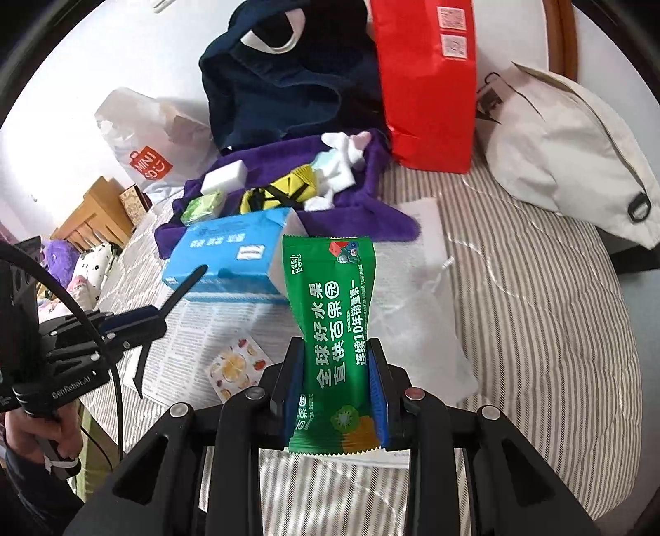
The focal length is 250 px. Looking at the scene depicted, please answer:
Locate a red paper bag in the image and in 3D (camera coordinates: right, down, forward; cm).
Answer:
(425, 83), at (10.2, -22.4, 20.9)

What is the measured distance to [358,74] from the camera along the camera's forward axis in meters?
0.321

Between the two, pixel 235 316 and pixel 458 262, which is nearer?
pixel 458 262

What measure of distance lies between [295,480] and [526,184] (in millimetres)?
388

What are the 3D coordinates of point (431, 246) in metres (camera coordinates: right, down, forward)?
(0.097, -0.035, 0.242)

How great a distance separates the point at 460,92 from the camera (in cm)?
20.4

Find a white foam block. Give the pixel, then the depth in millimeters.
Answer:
(225, 177), 380 millimeters

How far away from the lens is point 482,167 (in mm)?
303

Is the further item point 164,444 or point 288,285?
point 288,285

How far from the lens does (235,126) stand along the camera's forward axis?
1.453 feet

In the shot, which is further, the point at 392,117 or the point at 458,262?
the point at 392,117

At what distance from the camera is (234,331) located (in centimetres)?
24.6

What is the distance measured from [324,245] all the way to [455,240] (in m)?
0.168

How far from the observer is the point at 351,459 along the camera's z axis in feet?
0.507

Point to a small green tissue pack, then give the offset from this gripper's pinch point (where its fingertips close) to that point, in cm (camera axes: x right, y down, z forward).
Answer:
(202, 208), offset (-21.1, -15.1, 22.1)

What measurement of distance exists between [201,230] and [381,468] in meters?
0.298

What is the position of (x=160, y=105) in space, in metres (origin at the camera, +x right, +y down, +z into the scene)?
(-0.376, -0.377, 0.348)

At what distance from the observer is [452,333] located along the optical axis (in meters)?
0.191

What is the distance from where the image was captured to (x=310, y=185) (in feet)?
0.952

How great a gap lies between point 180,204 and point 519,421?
0.536 m
